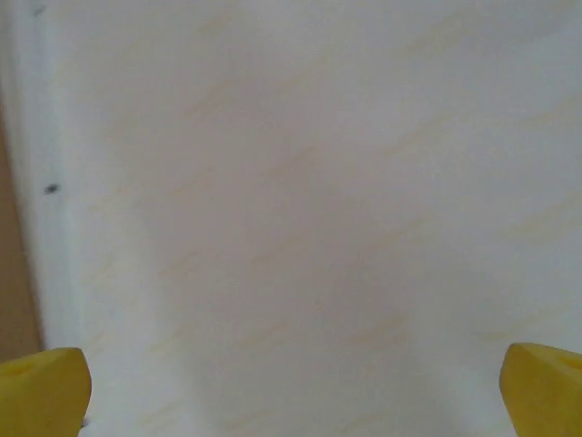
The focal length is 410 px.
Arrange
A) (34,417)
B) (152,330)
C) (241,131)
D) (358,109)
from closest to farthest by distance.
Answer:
(34,417) → (358,109) → (241,131) → (152,330)

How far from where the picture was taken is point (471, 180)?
18.7 cm

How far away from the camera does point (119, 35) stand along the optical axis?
0.26 m

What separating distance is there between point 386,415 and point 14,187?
293mm

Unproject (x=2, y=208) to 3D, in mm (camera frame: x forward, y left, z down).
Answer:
(301, 215, -8)

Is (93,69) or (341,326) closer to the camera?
(341,326)

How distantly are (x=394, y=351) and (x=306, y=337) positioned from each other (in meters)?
0.04

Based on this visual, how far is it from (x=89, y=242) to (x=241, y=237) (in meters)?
0.11

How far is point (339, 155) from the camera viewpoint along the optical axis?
20.9 centimetres

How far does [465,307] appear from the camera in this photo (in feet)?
0.62

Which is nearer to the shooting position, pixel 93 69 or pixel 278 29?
pixel 278 29

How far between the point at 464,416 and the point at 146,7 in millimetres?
286

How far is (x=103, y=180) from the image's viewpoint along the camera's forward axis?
0.872ft

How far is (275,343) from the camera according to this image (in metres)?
0.22

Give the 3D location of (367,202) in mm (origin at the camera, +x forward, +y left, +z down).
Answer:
(204, -38, -8)

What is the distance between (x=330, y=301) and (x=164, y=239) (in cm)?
10.8

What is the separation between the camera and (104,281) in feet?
0.88

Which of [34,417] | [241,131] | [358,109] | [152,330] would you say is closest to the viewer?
[34,417]

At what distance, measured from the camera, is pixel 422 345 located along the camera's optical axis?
0.20 m

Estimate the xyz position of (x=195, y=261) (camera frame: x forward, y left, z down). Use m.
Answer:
(0.241, 0.056, 0.025)

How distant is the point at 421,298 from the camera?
7.70 inches

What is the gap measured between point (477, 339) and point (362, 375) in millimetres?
58

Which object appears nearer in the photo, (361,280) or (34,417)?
(34,417)
